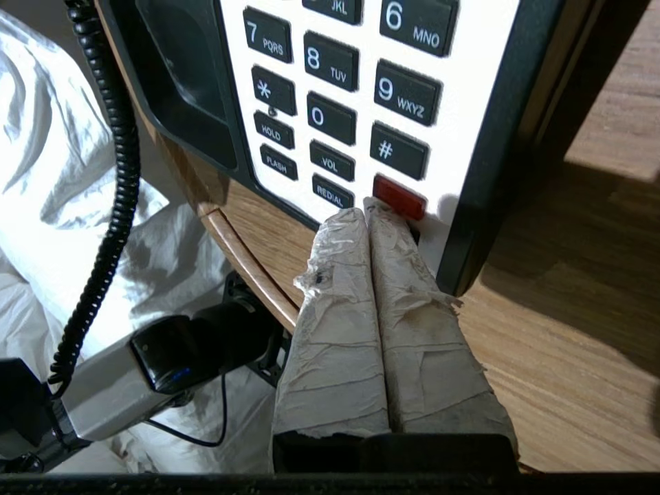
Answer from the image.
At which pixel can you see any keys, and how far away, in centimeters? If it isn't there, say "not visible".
(333, 117), 11.0 cm
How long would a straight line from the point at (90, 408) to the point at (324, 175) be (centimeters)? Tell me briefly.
roughly 44.1 cm
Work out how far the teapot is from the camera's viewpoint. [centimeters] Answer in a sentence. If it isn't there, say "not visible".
not visible
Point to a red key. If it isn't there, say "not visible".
(399, 196)
